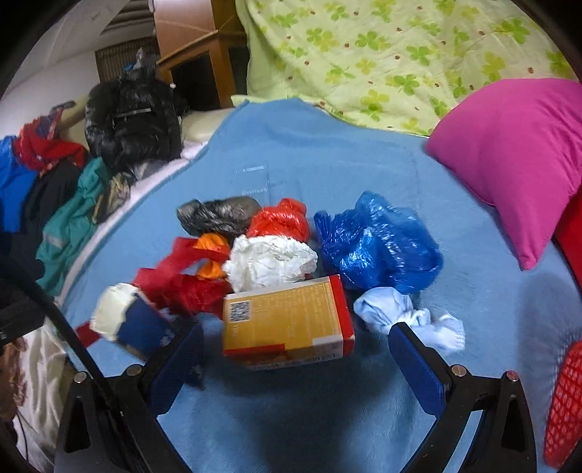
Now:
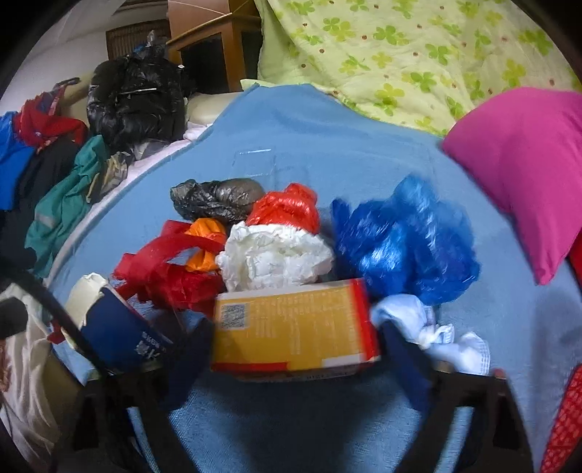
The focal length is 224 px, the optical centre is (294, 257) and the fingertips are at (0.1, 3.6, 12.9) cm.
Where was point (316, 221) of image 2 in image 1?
[306, 230]
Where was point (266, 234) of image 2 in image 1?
[263, 244]
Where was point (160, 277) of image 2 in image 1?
[176, 286]
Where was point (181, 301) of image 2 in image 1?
[196, 304]
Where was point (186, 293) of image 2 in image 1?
[200, 297]
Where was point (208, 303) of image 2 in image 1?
[218, 304]
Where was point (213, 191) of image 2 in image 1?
[215, 209]
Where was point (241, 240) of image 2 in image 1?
[243, 250]
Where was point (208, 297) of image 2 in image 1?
[218, 298]
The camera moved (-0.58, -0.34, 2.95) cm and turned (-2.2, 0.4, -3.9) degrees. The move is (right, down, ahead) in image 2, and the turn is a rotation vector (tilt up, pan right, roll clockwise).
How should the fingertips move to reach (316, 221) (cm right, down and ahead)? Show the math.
Same point in image 1: (306, 230)
Lens distortion: small
Without the rotation = (306, 230) rotated by (2.2, -0.4, 3.9) degrees = (307, 222)
Parallax in x = 307 - 316 = -9 px, too small to triangulate
Estimated depth ≈ 18.0 cm
Right of the camera = (x - centre x) * depth / focal length = (316 - 294) * 18.0 / 224 = 1.8 cm
Down from the camera = (y - centre y) * depth / focal length = (221 - 257) * 18.0 / 224 = -2.9 cm
Offset = (right, down, depth) - fingertips = (1.8, -2.9, 18.0) - (0.1, 3.6, 12.9) = (1.7, -6.5, 5.1) cm
Would closing now pinch that exact spot? no
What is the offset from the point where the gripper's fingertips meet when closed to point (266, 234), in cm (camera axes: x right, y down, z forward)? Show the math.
Same point in image 1: (263, 244)
Lens distortion: small
Without the rotation = (263, 244) rotated by (2.2, -0.4, 3.9) degrees = (263, 233)
Parallax in x = 263 - 266 = -3 px, too small to triangulate
Estimated depth ≈ 13.9 cm
Right of the camera = (x - centre x) * depth / focal length = (266 - 294) * 13.9 / 224 = -1.7 cm
Down from the camera = (y - centre y) * depth / focal length = (234 - 257) * 13.9 / 224 = -1.4 cm
Offset = (right, down, depth) - fingertips = (-1.7, -1.4, 13.9) - (0.1, 3.6, 12.9) = (-1.8, -5.0, 1.0) cm
Would closing now pinch that exact spot? no
